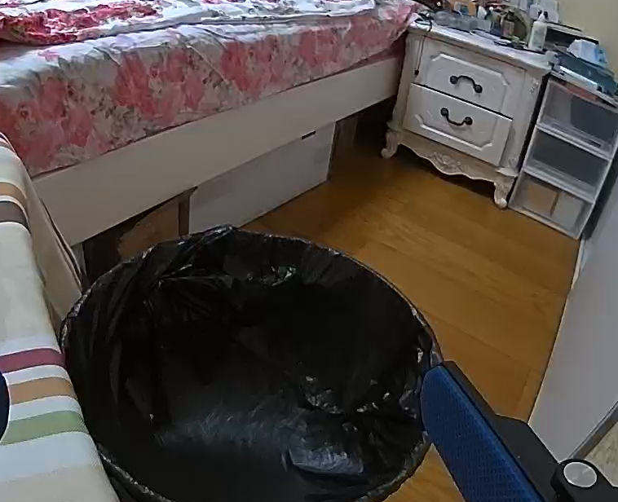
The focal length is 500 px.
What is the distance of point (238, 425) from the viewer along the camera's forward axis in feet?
1.373

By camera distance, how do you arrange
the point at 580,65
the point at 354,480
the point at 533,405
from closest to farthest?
1. the point at 354,480
2. the point at 533,405
3. the point at 580,65

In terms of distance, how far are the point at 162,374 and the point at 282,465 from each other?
13.0 centimetres

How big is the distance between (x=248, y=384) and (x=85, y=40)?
2.161 feet

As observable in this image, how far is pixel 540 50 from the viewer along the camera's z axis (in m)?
1.629

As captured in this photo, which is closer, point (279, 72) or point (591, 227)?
point (279, 72)

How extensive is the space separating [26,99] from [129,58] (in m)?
0.209

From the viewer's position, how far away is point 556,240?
1.677 meters

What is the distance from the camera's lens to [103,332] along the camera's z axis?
36.1 centimetres

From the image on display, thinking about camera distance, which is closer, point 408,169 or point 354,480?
point 354,480

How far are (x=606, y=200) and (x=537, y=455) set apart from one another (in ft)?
6.163

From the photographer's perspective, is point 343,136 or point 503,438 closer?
point 503,438

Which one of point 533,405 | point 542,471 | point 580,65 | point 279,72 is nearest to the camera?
point 542,471

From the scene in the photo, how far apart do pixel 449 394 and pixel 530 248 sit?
1673 millimetres

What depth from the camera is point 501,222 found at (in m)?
1.712

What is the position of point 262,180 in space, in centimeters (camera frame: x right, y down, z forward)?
(-12.9, -20.0, 141.2)

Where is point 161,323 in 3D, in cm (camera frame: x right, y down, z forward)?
(-12.2, 6.2, 40.2)

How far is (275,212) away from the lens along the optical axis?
1537 millimetres

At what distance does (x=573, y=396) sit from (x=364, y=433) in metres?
0.543

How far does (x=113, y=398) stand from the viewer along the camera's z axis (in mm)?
361

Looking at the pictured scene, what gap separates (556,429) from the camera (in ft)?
2.380

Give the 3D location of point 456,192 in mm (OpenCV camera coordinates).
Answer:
(560, -212, 1834)

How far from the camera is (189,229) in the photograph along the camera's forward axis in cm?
124.7
